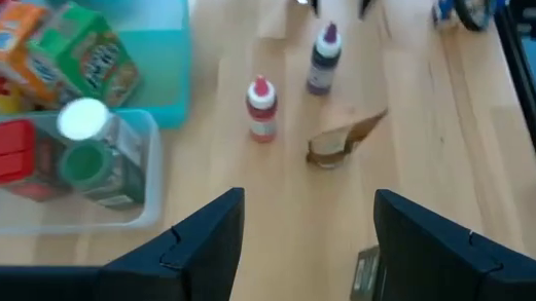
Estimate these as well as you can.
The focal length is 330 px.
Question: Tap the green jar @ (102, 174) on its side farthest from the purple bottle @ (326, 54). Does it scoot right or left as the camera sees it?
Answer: right

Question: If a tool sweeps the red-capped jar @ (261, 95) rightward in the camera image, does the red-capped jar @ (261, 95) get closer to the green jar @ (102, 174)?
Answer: no

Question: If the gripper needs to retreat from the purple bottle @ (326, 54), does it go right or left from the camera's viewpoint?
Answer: left

